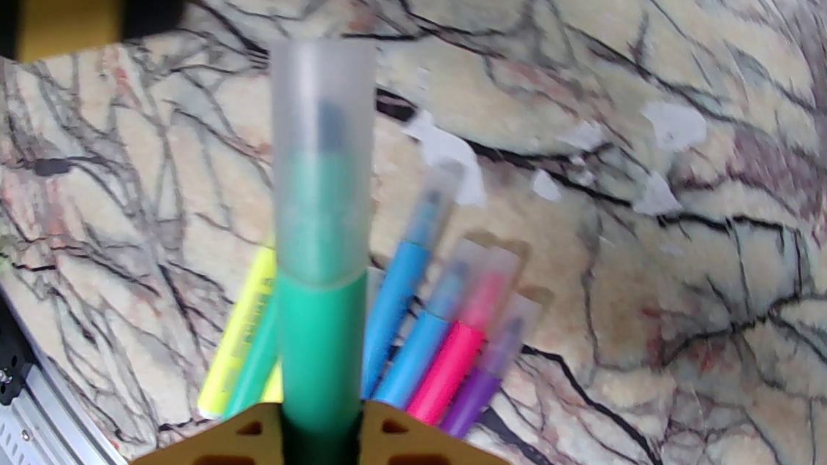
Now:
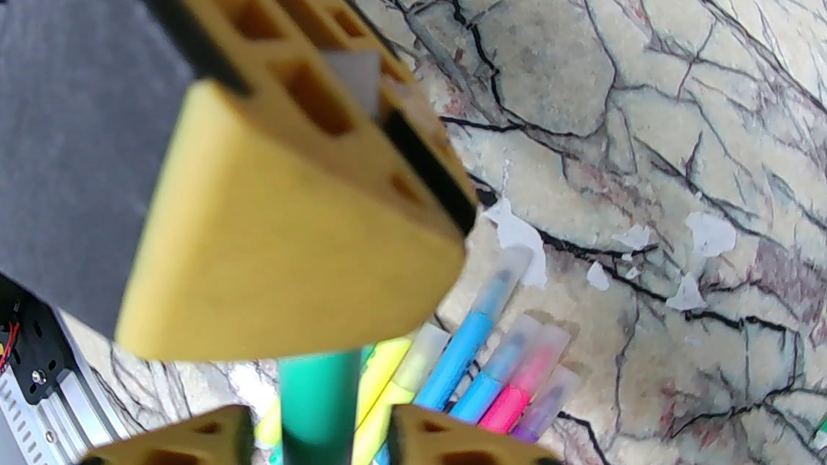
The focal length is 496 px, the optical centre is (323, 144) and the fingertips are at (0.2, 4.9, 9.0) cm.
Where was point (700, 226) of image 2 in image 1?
[660, 116]
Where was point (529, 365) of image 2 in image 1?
[476, 297]
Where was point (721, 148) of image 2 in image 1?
[673, 28]
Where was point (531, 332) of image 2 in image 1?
[474, 258]
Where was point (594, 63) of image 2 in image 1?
out of view
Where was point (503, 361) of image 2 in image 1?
[445, 295]
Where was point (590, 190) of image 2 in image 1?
[523, 90]
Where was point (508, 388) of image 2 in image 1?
[457, 326]
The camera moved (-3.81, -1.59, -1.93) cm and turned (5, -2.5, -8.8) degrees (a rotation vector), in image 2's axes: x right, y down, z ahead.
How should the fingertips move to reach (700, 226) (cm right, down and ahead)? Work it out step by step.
Match in image 1: (660, 116)
Lens distortion: too large to triangulate
Estimated depth ≈ 20.0 cm
Right of the camera ≈ 20.3 cm
Down from the camera ≈ 4.4 cm
Offset = (right, down, depth) − fingertips = (20.3, 4.4, 20.0) − (0.2, 4.9, 9.0) = (20.1, -0.5, 11.0) cm
Would the fingertips close on that exact spot? no
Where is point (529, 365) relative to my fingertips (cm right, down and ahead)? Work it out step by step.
Match in image 1: (476, 297)
Lens distortion: too large to triangulate
Estimated depth ≈ 20.2 cm
Right of the camera ≈ 9.8 cm
Down from the camera ≈ 10.5 cm
Offset = (right, down, depth) − fingertips = (9.8, 10.5, 20.2) − (0.2, 4.9, 9.0) = (9.6, 5.6, 11.2) cm
Would the fingertips close on that exact spot? no
